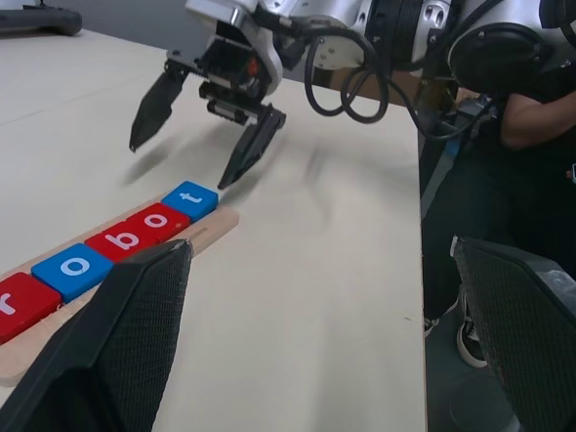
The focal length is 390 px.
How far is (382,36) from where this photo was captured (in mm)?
307

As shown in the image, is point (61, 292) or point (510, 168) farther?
point (510, 168)

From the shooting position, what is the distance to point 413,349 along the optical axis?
0.643 ft

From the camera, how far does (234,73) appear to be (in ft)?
0.921

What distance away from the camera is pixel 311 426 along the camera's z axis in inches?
6.10

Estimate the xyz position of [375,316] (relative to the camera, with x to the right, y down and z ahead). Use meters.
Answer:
(0.049, 0.056, 0.213)

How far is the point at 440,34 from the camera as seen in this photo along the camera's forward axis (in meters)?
0.296

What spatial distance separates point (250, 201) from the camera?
29.2 centimetres

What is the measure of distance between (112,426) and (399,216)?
0.278 meters

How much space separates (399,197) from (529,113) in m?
0.741

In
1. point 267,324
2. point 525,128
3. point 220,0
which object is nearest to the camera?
point 267,324

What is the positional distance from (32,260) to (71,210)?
5.5 centimetres

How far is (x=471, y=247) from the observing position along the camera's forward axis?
0.095 m

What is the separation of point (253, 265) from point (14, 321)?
0.120 m

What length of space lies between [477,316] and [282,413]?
0.101 meters

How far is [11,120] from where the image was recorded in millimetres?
342

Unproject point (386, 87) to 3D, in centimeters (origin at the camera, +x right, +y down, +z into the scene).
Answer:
(8.4, -10.9, 32.3)

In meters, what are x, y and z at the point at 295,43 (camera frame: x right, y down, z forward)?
(0.006, -0.142, 0.314)

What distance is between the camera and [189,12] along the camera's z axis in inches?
10.00

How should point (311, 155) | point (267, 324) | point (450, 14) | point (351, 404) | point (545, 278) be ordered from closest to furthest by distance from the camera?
point (545, 278) → point (351, 404) → point (267, 324) → point (450, 14) → point (311, 155)

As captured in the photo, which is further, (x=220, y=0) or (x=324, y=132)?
(x=324, y=132)

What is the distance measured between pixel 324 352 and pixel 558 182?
3.081 feet

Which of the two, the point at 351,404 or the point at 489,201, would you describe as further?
the point at 489,201
